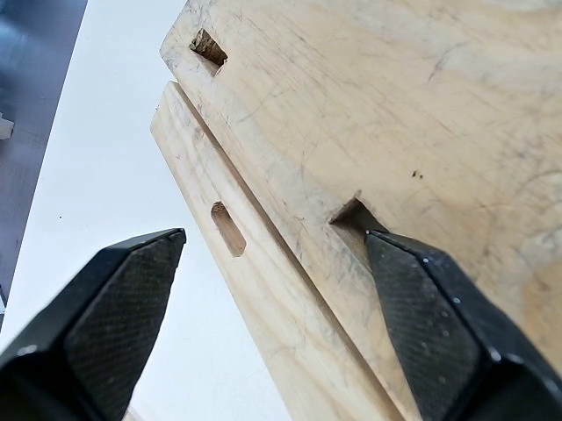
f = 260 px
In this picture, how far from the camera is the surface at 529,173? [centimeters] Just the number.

7.7

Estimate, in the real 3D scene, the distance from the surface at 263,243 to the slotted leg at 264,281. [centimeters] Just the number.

1.7

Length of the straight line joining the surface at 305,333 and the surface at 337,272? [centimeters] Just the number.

3.1

